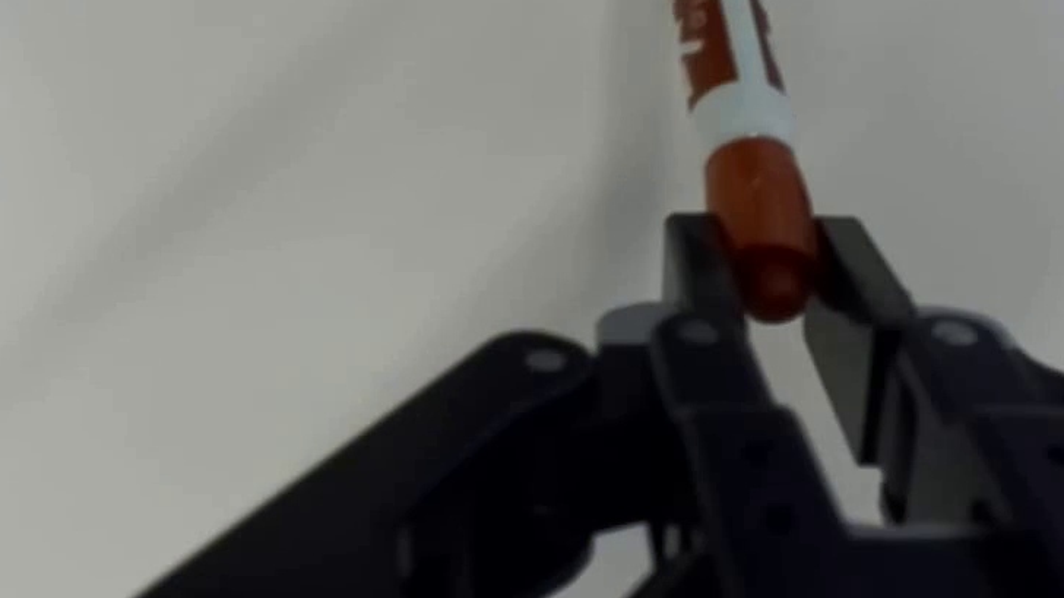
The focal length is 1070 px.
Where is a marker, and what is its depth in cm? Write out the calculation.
Position in the image: (735, 81)
Edges: (686, 77), (773, 58)
Size in the image = √((773 - 686)² + (77 - 58)²) = 89 px
Actual size ≈ 1.6 cm
Depth = focal length × actual size / size in the image = 1070 × 1.6 / 89 = 19.2 cm
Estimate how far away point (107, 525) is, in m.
0.227
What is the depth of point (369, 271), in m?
0.246
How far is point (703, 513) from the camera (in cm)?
8.9
